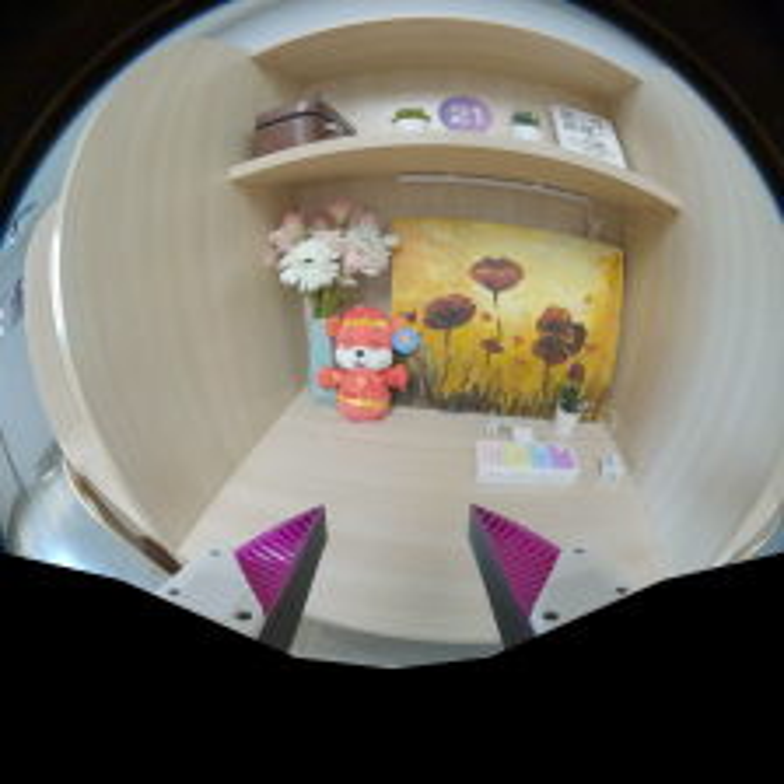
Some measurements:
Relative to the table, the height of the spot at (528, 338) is 0.174 meters.
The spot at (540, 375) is 0.102 meters above the table.
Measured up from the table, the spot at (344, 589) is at 0.000 meters.
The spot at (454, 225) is 0.387 meters above the table.
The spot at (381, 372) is 0.104 meters above the table.
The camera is 0.371 meters above the table.
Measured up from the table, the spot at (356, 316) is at 0.209 meters.
